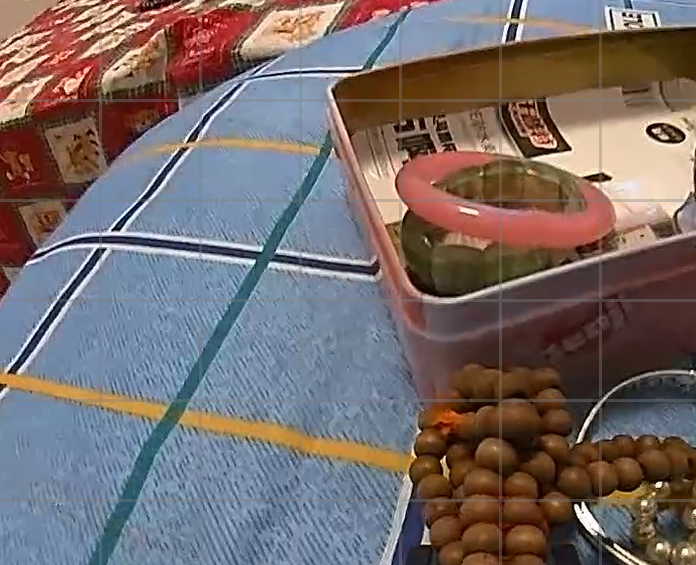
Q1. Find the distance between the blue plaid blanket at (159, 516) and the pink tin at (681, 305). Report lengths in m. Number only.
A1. 0.153

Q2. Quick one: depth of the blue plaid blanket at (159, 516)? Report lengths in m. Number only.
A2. 0.152

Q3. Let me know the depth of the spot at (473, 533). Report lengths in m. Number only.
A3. 0.103

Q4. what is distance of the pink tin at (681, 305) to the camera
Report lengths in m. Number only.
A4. 0.150

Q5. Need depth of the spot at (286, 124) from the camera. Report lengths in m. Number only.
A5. 0.313

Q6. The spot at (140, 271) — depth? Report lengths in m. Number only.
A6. 0.240

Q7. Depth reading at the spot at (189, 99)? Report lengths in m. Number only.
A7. 0.574

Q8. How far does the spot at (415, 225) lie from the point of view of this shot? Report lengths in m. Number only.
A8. 0.204

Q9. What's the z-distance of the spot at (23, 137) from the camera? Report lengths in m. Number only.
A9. 0.625

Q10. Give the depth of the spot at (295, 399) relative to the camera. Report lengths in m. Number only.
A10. 0.180

